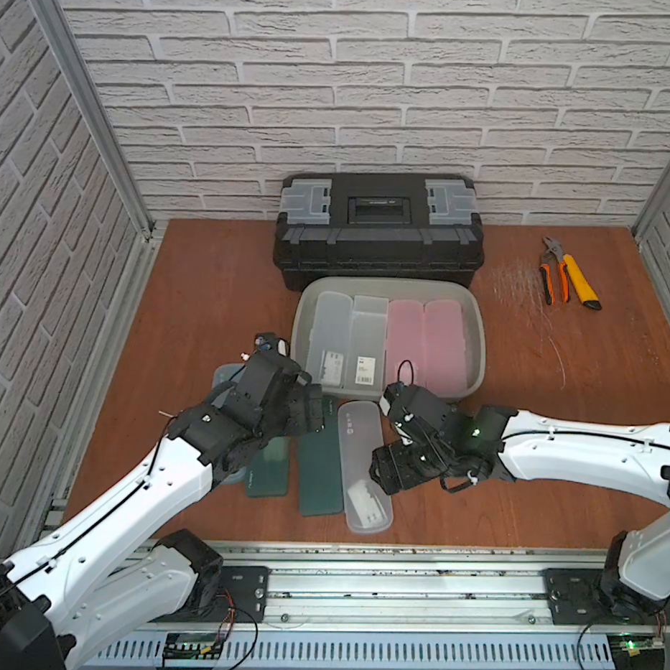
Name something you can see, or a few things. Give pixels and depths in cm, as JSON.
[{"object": "orange handled pliers", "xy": [555, 251], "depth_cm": 118.2}, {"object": "black plastic toolbox", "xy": [338, 225], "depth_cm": 98.7}, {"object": "yellow utility knife", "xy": [589, 299], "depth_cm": 109.0}]
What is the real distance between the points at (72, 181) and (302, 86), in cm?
46.9
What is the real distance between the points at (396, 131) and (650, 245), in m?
0.688
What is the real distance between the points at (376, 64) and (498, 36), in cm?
22.1
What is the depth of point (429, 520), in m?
0.829
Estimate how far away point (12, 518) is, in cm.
82.5
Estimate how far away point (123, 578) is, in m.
0.569
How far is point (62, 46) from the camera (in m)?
0.908
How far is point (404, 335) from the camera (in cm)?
102.6
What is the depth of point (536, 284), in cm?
113.3
